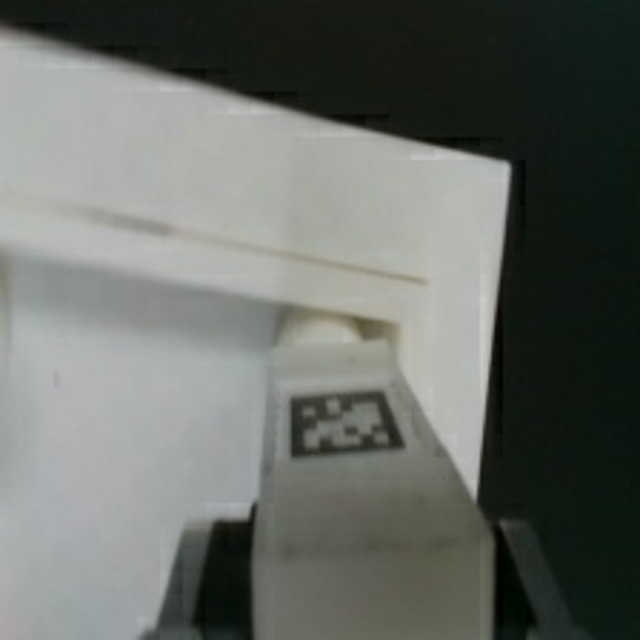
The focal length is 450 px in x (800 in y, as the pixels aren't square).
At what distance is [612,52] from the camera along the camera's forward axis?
15.0 cm

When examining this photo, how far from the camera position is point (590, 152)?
0.153 meters

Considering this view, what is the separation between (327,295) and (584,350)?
10.0cm

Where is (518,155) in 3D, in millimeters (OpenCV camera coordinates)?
(65, -30, 151)

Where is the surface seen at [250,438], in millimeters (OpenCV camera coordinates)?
(-25, 23, 152)

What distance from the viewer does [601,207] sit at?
15.6 centimetres

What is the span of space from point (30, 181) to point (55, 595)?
8.3 cm

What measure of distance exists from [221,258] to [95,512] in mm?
74

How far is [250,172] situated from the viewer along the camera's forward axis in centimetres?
11.7

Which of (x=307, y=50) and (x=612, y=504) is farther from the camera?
(x=612, y=504)

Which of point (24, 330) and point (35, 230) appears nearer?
point (35, 230)

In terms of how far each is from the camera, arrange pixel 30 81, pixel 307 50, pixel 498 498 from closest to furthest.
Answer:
pixel 30 81
pixel 307 50
pixel 498 498

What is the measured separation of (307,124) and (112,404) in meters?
0.083

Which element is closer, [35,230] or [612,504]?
[35,230]

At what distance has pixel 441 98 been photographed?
14.6cm

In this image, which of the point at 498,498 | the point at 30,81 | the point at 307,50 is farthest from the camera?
the point at 498,498

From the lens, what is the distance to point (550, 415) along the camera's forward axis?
0.163 m

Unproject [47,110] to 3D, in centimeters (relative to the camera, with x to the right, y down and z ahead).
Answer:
(-6.9, -2.9, 11.3)

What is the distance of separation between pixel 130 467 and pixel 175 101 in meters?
0.073

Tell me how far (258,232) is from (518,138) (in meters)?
0.090

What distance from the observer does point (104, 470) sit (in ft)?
0.489

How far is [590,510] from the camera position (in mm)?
169

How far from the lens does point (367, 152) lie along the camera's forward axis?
119mm
